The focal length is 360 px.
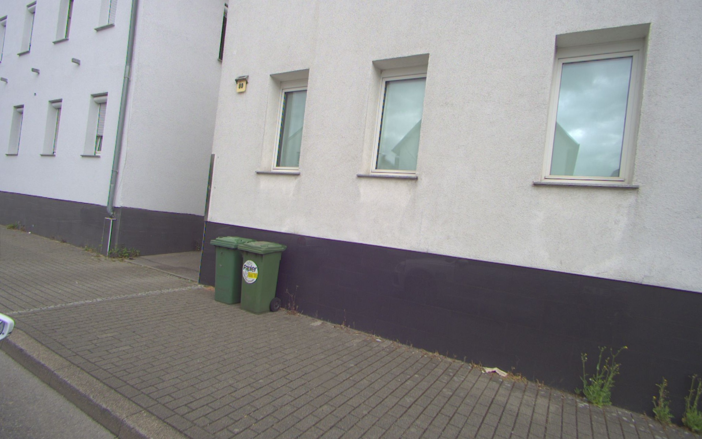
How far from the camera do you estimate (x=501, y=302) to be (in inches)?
150

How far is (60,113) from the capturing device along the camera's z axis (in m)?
9.58

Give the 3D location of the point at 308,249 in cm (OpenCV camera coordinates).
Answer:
(-63, 27, 508)

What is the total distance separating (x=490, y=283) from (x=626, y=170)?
1712mm

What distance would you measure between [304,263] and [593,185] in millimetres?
3572

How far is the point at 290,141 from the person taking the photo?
5791mm

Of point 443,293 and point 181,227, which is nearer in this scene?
point 443,293

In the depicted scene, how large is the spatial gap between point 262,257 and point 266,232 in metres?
0.79

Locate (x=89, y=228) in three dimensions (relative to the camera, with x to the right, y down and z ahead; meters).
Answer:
(-6.07, -0.02, 8.32)

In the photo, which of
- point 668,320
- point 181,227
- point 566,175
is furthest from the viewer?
point 181,227

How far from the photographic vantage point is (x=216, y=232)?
19.9ft

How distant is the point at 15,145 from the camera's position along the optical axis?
36.2 feet

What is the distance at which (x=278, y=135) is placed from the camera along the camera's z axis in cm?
589

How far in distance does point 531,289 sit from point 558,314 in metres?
0.32

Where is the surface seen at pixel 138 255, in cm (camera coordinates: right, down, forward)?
(-482, 56, 810)

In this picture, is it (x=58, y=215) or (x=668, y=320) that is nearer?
(x=668, y=320)

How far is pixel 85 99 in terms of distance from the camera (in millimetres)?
8759

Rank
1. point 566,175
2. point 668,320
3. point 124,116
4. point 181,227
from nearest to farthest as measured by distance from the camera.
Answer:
point 668,320 → point 566,175 → point 124,116 → point 181,227

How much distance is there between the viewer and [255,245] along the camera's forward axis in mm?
4943

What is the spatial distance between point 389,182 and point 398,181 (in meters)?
0.13

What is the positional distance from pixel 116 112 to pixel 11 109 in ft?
19.5

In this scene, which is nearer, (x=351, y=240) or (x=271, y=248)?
(x=351, y=240)

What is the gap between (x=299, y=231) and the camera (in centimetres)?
521
